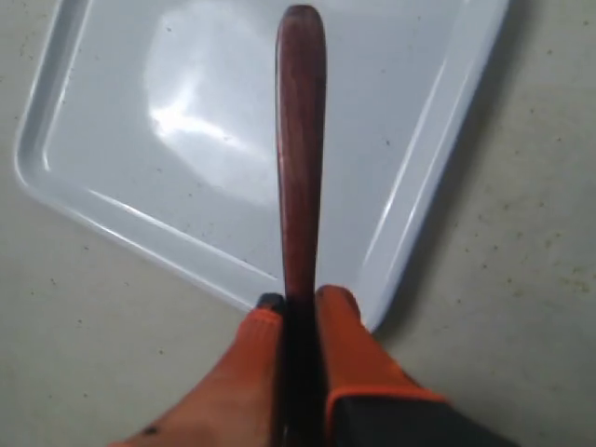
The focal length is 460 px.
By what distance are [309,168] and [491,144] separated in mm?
120

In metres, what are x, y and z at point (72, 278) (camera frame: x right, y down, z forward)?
(-0.139, 0.046, 0.286)

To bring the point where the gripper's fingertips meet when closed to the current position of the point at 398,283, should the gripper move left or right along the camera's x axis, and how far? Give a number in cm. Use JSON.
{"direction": "right", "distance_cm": 4.2}

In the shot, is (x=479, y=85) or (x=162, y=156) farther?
(x=162, y=156)

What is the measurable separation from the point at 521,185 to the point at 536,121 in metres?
0.026

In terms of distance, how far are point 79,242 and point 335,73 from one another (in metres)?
0.187

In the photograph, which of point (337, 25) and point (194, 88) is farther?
point (194, 88)

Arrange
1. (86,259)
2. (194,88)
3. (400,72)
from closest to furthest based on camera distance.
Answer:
1. (400,72)
2. (194,88)
3. (86,259)

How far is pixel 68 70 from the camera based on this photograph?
0.294m

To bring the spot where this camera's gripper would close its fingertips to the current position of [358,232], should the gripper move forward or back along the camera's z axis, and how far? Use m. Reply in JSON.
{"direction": "forward", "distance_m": 0.090}

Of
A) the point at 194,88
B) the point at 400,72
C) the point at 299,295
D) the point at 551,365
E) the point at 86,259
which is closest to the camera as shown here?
the point at 299,295

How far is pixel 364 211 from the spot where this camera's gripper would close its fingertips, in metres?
0.099

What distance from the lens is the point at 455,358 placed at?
0.192 m

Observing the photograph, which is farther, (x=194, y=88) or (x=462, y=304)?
(x=194, y=88)

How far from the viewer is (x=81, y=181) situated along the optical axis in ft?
0.933

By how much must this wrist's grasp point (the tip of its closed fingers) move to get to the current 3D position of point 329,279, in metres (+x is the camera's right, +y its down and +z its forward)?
(0.014, 0.002, 0.095)

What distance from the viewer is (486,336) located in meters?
0.188

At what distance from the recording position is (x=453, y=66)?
193 millimetres

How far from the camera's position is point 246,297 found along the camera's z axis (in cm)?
22.8

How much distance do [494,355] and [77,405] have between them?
0.786 feet

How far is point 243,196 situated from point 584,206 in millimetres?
149

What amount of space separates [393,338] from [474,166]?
0.082 meters

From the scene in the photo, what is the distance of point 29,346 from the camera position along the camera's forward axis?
11.78 inches

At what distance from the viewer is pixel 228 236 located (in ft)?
0.785

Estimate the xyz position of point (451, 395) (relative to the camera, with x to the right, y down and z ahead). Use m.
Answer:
(0.064, 0.080, 0.193)

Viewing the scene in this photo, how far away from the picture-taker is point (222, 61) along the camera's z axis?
0.806ft

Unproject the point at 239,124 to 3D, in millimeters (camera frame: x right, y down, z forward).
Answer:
(-30, -42, 239)
